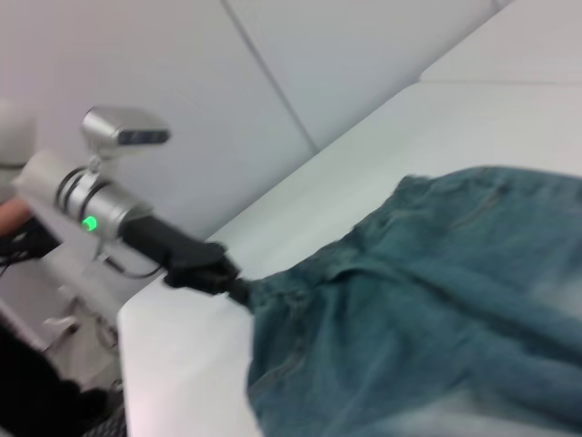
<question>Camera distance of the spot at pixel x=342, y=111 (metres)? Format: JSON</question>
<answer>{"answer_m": 0.891}</answer>
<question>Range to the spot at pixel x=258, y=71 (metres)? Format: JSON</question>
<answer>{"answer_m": 0.819}</answer>
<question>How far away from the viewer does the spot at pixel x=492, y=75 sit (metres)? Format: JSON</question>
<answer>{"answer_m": 0.746}</answer>
